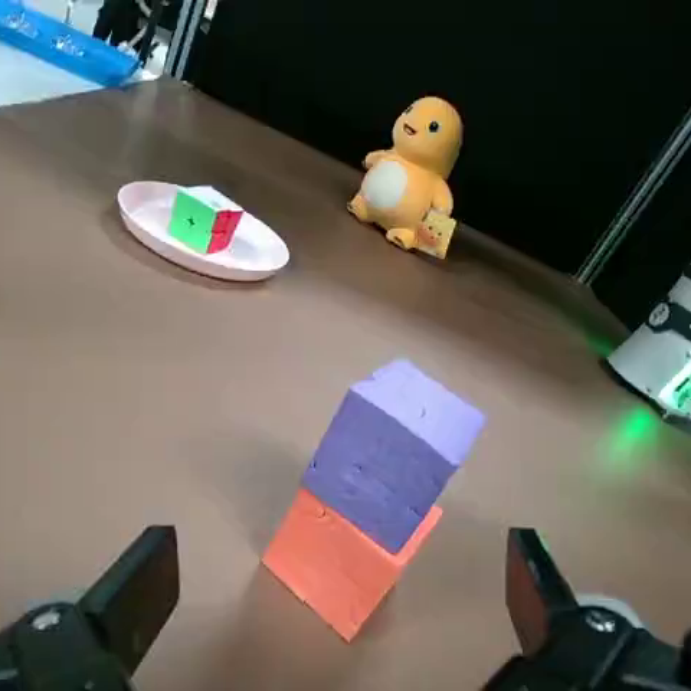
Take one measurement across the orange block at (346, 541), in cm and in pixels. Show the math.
Physical size ≈ 6.3 cm
Opposite edges: (292, 504), (398, 578)
Size in the image = √((398 − 292)² + (578 − 504)²) = 129 px
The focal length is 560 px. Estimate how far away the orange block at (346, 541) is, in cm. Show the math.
Distance = focal length × physical size ÷ size in the image = 560 × 6.3 ÷ 129 = 27.3 cm
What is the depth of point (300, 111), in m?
1.307
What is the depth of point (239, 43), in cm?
123.9
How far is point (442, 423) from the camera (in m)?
0.262
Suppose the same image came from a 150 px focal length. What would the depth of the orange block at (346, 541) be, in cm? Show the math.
Distance = focal length × physical size ÷ size in the image = 150 × 6.3 ÷ 129 = 7.3 cm
